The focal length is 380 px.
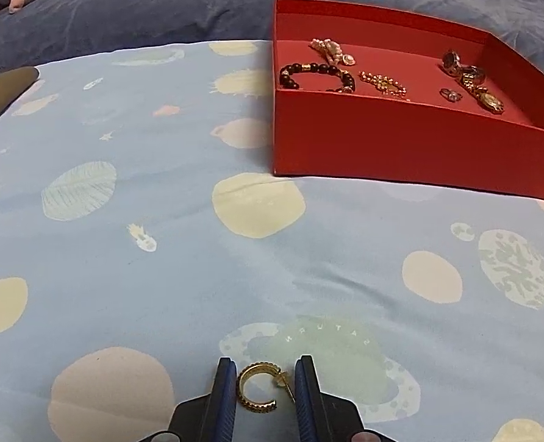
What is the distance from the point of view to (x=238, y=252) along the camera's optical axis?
0.16 metres

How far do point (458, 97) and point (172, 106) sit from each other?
23.5cm

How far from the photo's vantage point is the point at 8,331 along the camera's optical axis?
0.421ft

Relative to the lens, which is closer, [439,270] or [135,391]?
[135,391]

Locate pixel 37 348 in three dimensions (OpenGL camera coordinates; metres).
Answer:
(-0.095, -0.048, -0.124)

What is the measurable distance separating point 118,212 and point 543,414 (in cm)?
21.5

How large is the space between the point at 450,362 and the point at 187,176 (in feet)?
0.51

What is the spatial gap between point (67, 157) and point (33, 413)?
0.16 m

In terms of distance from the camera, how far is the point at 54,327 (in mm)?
132

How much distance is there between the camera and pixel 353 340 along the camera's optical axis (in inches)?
5.23

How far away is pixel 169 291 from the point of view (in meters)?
0.15

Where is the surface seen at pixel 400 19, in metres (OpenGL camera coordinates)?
(0.133, 0.217, -0.341)

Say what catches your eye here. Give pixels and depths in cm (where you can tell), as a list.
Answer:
- beaded bracelet (319, 74)
- planet-print cloth (121, 258): 15.9 cm
- gold hoop earring (258, 388)

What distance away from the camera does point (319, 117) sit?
0.17 meters

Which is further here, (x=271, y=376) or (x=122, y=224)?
(x=122, y=224)

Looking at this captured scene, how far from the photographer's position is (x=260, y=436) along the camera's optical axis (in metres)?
0.11

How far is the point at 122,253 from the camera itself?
0.16m

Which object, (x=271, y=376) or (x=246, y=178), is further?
(x=246, y=178)
